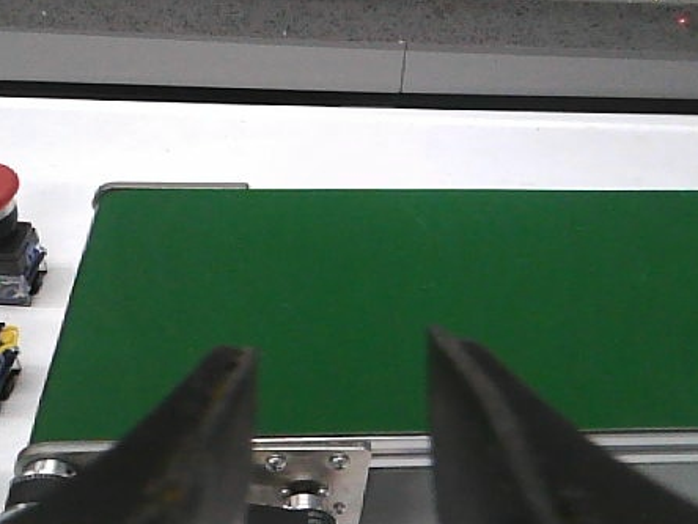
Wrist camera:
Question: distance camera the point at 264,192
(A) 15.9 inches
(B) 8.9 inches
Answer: (A) 15.9 inches

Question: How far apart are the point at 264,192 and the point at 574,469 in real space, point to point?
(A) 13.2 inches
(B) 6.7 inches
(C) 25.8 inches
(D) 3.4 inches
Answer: (A) 13.2 inches

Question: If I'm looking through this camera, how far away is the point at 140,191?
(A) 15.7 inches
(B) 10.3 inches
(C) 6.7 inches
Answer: (A) 15.7 inches

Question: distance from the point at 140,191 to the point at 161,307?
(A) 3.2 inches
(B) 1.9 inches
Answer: (A) 3.2 inches

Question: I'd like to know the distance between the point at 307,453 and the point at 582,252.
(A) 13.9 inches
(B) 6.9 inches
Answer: (B) 6.9 inches

